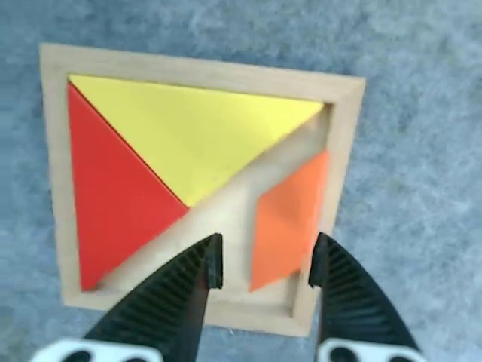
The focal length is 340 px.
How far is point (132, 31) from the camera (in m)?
0.130
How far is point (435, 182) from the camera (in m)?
0.142
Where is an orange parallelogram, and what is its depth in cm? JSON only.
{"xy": [290, 222], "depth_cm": 14.4}
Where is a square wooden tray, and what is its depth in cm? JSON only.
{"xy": [202, 71], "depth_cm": 12.6}
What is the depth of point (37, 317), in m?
0.180
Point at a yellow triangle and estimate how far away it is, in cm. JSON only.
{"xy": [196, 136], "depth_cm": 13.2}
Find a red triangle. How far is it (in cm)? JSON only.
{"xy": [113, 203], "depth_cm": 14.3}
